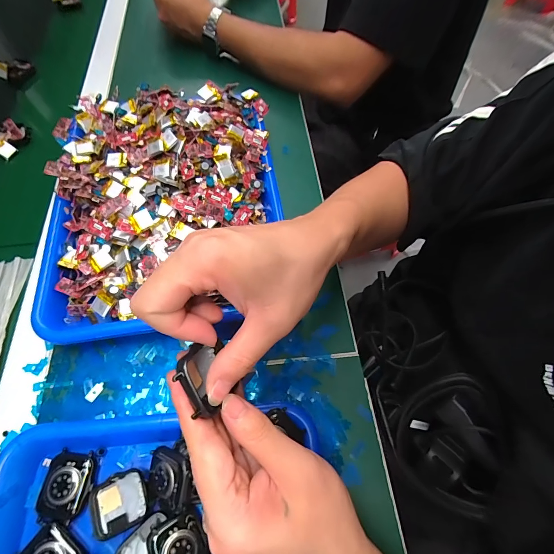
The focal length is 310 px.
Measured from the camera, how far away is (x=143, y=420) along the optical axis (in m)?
0.259

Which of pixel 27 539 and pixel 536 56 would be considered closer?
pixel 27 539

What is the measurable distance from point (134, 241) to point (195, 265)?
0.200 m

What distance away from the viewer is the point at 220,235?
169mm

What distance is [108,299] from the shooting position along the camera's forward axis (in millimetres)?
294

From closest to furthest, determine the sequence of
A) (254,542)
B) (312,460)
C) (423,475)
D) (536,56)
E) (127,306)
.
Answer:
(254,542), (312,460), (127,306), (423,475), (536,56)

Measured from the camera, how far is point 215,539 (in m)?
0.147

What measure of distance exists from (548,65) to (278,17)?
720mm

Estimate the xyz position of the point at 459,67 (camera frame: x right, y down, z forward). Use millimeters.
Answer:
(330, -380, 567)

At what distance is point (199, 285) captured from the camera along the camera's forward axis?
16.0 centimetres

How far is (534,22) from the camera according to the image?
170.7 centimetres

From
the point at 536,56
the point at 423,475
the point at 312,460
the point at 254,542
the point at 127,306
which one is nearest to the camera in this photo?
the point at 254,542

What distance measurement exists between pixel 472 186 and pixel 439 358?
20.8 centimetres

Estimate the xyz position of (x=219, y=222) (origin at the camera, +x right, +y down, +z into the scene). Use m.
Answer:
(-0.061, -0.058, 0.335)

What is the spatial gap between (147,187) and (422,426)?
1.387 feet

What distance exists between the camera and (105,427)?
0.834 ft

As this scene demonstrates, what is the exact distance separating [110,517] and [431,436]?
318 mm

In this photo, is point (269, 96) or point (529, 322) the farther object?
point (269, 96)

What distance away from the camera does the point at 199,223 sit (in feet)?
1.077

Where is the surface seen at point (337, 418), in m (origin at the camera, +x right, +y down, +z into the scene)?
(0.056, 0.130, 0.289)

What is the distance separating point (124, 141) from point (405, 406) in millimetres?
443

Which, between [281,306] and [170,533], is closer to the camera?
[281,306]

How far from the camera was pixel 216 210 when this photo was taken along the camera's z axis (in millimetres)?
326
